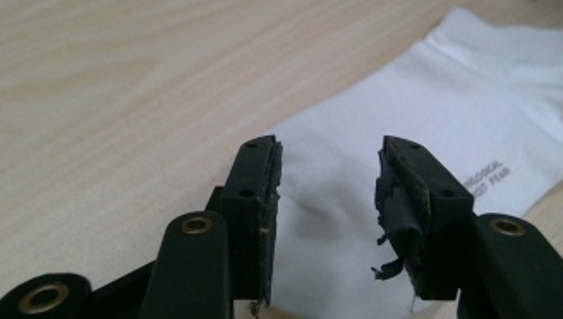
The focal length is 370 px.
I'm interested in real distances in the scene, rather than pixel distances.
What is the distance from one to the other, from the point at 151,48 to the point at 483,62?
150 millimetres

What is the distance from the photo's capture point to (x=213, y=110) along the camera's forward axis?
148mm

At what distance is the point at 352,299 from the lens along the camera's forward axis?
0.117 metres

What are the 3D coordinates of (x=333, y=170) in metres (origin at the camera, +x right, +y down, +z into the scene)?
(0.019, 0.004, 0.136)

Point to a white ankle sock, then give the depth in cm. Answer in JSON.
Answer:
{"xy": [483, 105], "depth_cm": 15.7}

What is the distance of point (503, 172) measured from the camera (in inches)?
5.64

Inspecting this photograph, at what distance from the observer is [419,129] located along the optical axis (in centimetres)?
14.8

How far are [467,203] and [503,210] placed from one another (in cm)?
7.9

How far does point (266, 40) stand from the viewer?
0.169 meters

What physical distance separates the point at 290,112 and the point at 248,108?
0.017 m

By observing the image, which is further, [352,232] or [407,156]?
[352,232]

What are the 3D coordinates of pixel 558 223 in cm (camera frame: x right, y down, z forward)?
(10.4, 2.4, 13.5)

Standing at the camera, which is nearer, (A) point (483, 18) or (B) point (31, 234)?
(B) point (31, 234)

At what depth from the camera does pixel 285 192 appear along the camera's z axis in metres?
0.132

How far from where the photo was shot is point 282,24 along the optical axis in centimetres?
17.5

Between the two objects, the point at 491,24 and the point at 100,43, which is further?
the point at 491,24

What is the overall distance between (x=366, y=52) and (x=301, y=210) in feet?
0.279

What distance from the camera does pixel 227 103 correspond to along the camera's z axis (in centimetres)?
15.1
